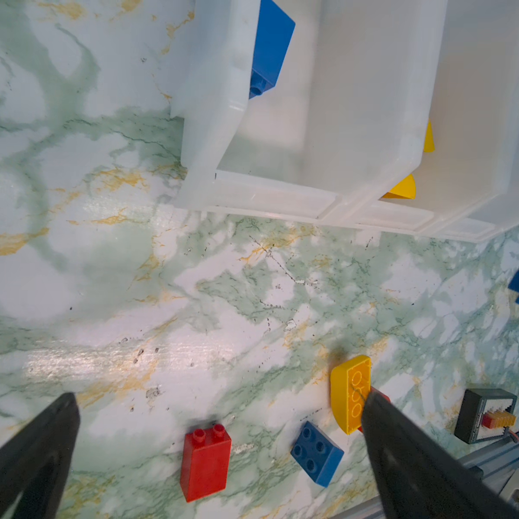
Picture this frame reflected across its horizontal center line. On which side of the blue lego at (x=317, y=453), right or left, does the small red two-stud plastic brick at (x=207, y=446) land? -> left
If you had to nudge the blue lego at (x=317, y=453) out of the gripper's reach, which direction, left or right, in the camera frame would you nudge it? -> right
